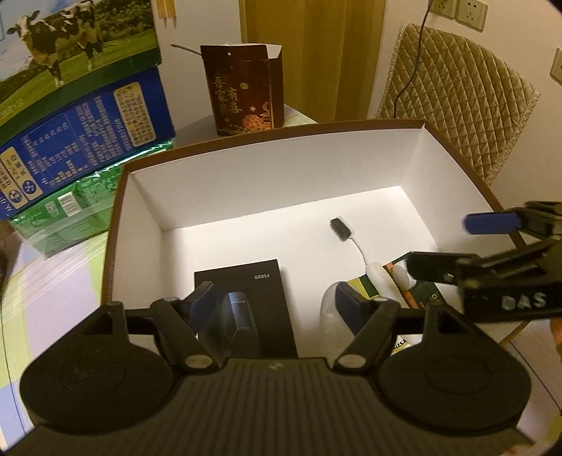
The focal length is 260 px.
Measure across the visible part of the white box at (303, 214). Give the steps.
Real size ≈ 19.1 cm
Opposite edges: (291, 127), (318, 314)
Size in the image = √((318 - 291)² + (314 - 127)²) = 189 px
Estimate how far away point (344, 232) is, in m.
0.297
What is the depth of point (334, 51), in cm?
56.8
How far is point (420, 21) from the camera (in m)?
0.496
